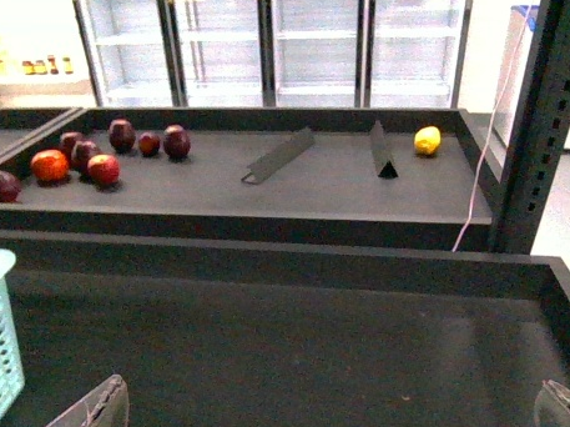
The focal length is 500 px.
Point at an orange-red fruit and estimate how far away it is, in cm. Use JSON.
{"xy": [48, 166], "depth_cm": 123.5}
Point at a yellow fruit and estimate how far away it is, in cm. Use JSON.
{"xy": [428, 136], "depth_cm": 127.7}
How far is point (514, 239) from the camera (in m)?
0.776
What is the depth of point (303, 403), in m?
0.622
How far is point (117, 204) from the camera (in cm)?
111.1
